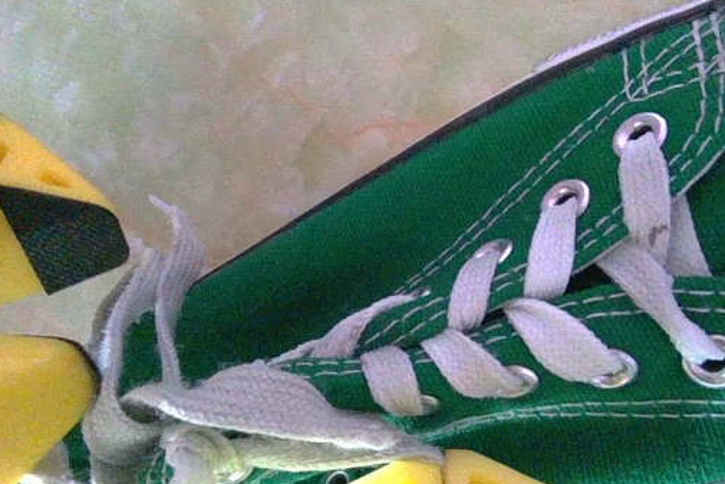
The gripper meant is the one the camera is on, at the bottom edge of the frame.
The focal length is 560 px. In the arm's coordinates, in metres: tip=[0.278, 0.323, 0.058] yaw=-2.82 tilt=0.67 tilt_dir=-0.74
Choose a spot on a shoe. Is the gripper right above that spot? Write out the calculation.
Shoe: pixel (612, 286)
Where the gripper would land: (510, 438)
Gap right in the image ≈ 0.029 m
Gap up in the image ≈ 0.030 m
Image right, in the arm's axes = (cos(yaw), sin(yaw)) = (cos(-2.82), sin(-2.82)) = (-0.949, -0.316)
Image up, in the arm's axes = (-sin(yaw), cos(yaw)) = (0.316, -0.949)
Move = gap right × image right + gap up × image up = 0.029 × (-0.949, -0.316) + 0.030 × (0.316, -0.949) = (-0.018, -0.038) m
New position = tip + move = (0.278, 0.323) + (-0.018, -0.038) = (0.260, 0.285) m
Length of the move = √((-0.018)² + (-0.038)²) = 0.042 m
Lined up (within 0.02 m)? 0.042 ≥ 0.02, so no
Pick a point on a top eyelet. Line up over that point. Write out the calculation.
Top eyelet: pixel (641, 124)
Where the gripper would land: (510, 438)
Gap right in the image ≈ 0.035 m
Gap up in the image ≈ 0.059 m
Image right, in the arm's axes = (cos(yaw), sin(yaw)) = (cos(-2.82), sin(-2.82)) = (-0.949, -0.316)
Image up, in the arm's axes = (-sin(yaw), cos(yaw)) = (0.316, -0.949)
Move = gap right × image right + gap up × image up = 0.035 × (-0.949, -0.316) + 0.059 × (0.316, -0.949) = (-0.015, -0.067) m
New position = tip + move = (0.278, 0.323) + (-0.015, -0.067) = (0.263, 0.256) m
Length of the move = √((-0.015)² + (-0.067)²) = 0.069 m
Lined up already (within 0.02 m)? 0.069 ≥ 0.02, so no
